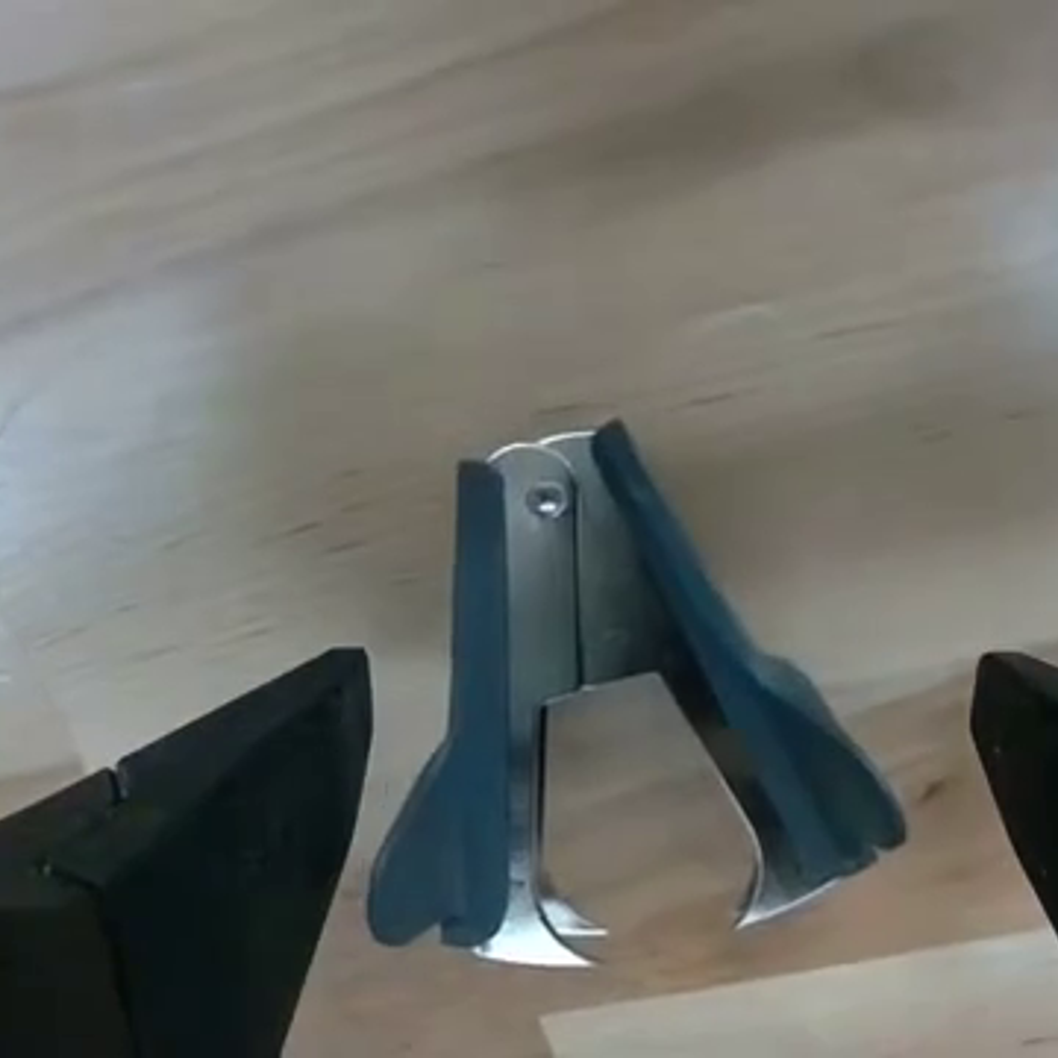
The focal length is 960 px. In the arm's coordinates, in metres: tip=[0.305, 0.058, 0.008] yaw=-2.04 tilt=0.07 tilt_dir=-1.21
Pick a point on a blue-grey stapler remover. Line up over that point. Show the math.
Blue-grey stapler remover: at (592, 606)
Spot straight below the gripper: (670, 703)
Gap right in the image ≈ -0.009 m
Gap up in the image ≈ 0.014 m
Image right, in the arm's axes = (cos(yaw), sin(yaw)) = (cos(-2.04), sin(-2.04)) = (-0.452, -0.892)
Image up, in the arm's axes = (-sin(yaw), cos(yaw)) = (0.892, -0.452)
Move = gap right · image right + gap up · image up = -0.009 · (-0.452, -0.892) + 0.014 · (0.892, -0.452) = (0.017, 0.002) m
Goal = tip + move = (0.305, 0.058) + (0.017, 0.002) = (0.322, 0.060) m
Length of the move = √(0.017² + 0.002²) = 0.017 m
Lined up before moving (within 0.02 m)? 0.017 < 0.02, so yes
